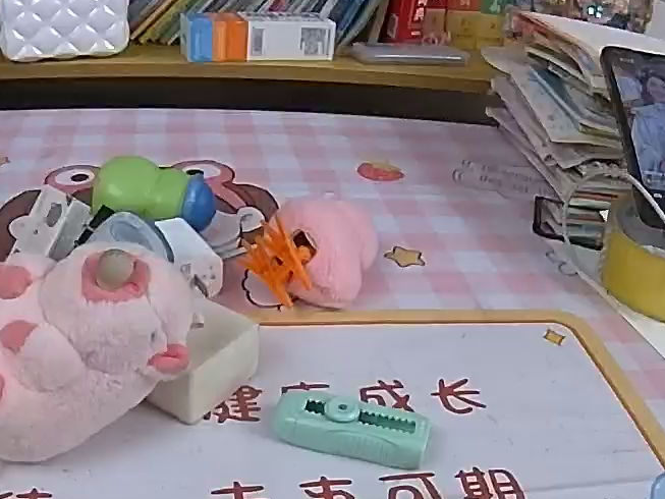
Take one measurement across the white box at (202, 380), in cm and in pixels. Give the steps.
Physical span ≈ 5.9 cm
Opposite edges: (184, 423), (234, 310)
Apparent span = √((234 - 184)² + (423 - 310)²) = 124 px
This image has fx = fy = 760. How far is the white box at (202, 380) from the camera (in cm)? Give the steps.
Depth = focal length · physical span / apparent span = 760 · 5.9 / 124 = 36.2 cm
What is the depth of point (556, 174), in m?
0.576
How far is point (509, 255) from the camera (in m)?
0.495
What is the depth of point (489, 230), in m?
0.524
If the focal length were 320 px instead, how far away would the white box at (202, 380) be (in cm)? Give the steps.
Depth = focal length · physical span / apparent span = 320 · 5.9 / 124 = 15.2 cm
